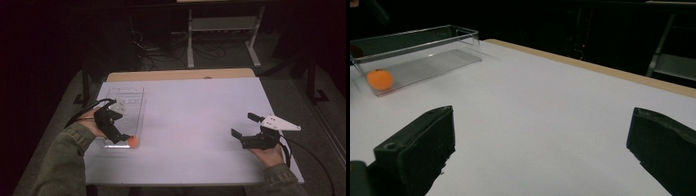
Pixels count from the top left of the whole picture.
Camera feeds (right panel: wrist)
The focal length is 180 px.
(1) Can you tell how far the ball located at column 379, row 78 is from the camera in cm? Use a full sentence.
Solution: Along the camera's viewing axis, the ball located at column 379, row 78 is 33.9 cm out.
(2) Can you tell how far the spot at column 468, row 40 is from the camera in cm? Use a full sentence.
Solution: Along the camera's viewing axis, the spot at column 468, row 40 is 43.7 cm out.
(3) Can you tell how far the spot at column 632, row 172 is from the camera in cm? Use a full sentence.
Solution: Along the camera's viewing axis, the spot at column 632, row 172 is 19.5 cm out.
